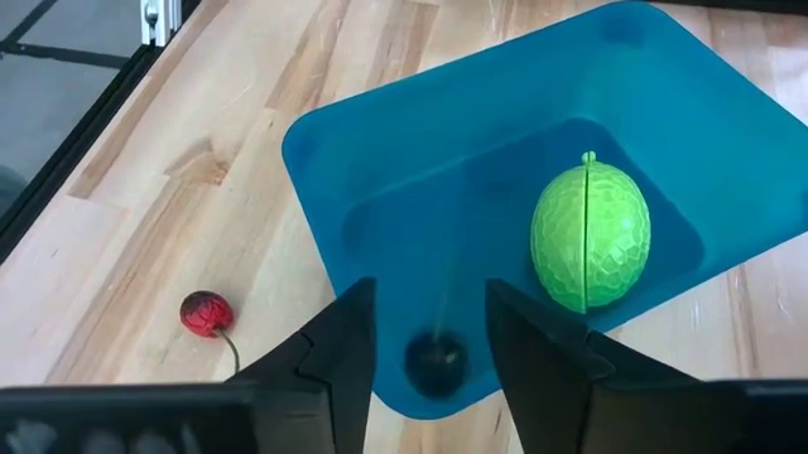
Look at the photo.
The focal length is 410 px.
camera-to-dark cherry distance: 18.3cm
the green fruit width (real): 5.7cm
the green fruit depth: 16.2cm
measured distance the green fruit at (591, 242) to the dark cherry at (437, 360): 8.2cm
